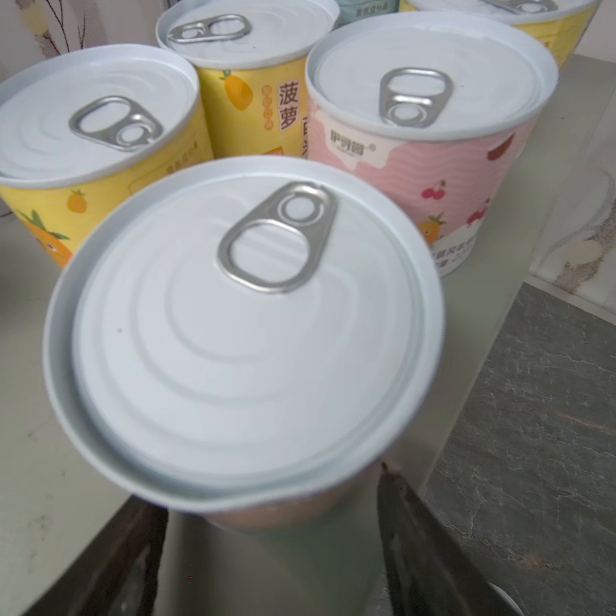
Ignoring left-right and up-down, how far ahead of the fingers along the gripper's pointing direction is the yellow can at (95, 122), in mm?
64 mm
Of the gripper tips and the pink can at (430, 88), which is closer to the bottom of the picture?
the gripper tips
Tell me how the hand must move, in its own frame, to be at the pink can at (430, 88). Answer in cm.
right 5 cm, up 9 cm, forward 6 cm
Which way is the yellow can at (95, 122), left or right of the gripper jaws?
left
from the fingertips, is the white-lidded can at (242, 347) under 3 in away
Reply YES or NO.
YES
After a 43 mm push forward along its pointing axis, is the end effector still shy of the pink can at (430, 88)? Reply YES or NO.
YES
